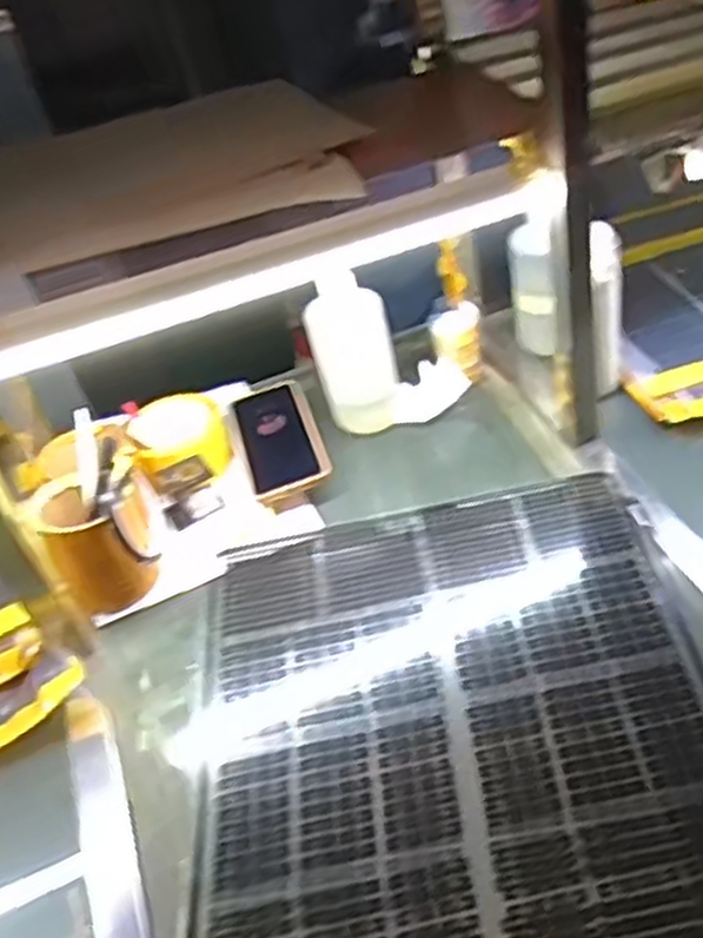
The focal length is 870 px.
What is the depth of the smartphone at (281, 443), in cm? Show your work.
Opposite edges: (258, 389), (299, 493)
Real size across the view ≈ 11.4 cm
Size in the image = sqrt((299 - 258)^2 + (493 - 389)^2) = 112 px
Depth = focal length * real size / size in the image = 870 * 11.4 / 112 = 88.6 cm
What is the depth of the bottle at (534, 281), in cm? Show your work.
Opposite edges: (527, 221), (537, 356)
Real size across the view ≈ 15.0 cm
Size in the image = sqrt((537 - 527)^2 + (356 - 221)^2) = 135 px
Depth = focal length * real size / size in the image = 870 * 15.0 / 135 = 96.7 cm
